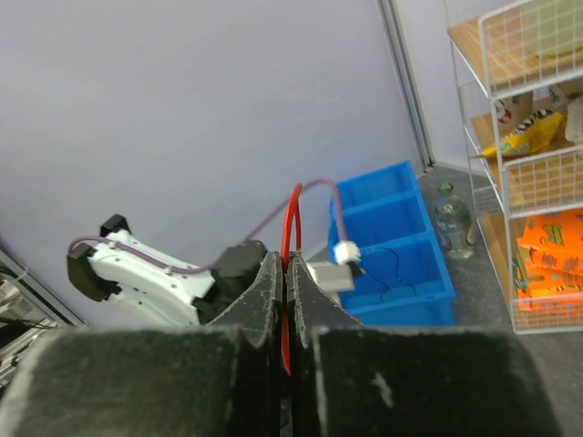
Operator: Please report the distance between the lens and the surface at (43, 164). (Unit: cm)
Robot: 67.8 centimeters
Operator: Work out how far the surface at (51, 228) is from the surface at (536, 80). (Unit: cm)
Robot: 83.2 centimeters
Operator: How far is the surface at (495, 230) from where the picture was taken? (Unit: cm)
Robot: 72.6 centimeters
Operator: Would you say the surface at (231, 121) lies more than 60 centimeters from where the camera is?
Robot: yes
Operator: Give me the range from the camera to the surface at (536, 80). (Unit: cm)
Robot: 33.8 centimeters
